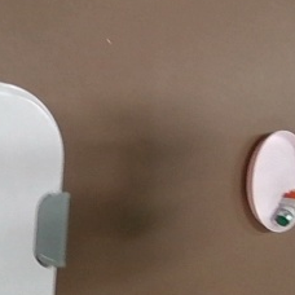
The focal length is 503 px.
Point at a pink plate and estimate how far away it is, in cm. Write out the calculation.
Location: (268, 166)
Opposite edges: (261, 224), (288, 130)
Size in the image = sqrt((288 - 261)**2 + (224 - 130)**2) = 98 px
Real size ~ 17.6 cm
Depth = focal length * real size / size in the image = 503 * 17.6 / 98 = 90.3 cm
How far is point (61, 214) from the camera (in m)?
0.43
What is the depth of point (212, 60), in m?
0.79
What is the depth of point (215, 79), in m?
0.80
